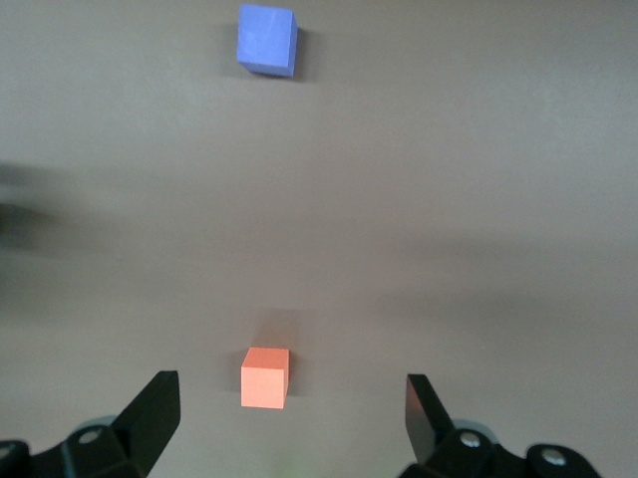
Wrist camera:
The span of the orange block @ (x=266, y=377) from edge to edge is 67 mm.
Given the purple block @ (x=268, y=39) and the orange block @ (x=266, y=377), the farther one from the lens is the orange block.
